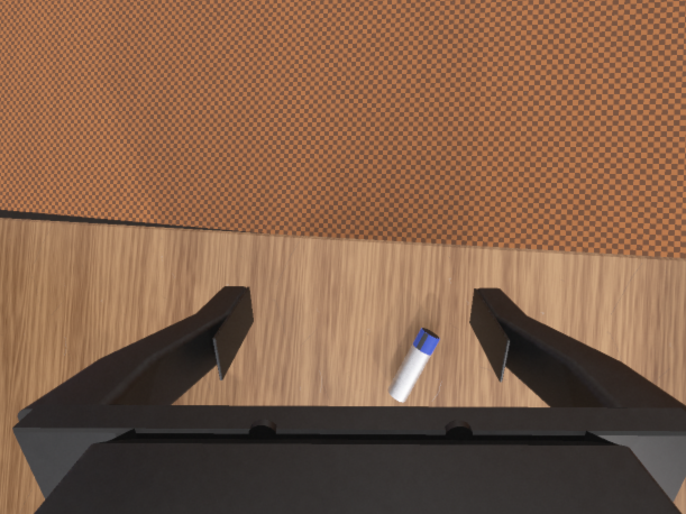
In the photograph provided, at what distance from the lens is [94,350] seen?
1.009 ft

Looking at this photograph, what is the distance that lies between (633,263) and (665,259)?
1.8 cm

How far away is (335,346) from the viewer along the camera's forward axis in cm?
25.6

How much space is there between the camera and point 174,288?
288mm

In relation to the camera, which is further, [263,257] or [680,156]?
[680,156]

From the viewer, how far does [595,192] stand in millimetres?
1018

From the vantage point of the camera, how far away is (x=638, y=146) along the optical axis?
98.4cm

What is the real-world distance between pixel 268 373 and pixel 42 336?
21.5 centimetres

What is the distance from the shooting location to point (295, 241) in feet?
0.858

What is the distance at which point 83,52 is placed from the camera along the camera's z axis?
4.824 ft

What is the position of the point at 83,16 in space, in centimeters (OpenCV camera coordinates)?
(-110.6, -103.1, 146.7)

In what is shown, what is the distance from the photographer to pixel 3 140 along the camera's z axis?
1581mm

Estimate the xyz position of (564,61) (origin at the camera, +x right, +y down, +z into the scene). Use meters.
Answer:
(0.718, -0.636, 1.026)

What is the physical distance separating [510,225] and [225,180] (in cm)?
105.3

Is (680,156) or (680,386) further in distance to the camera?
(680,156)

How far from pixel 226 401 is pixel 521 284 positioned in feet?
0.782
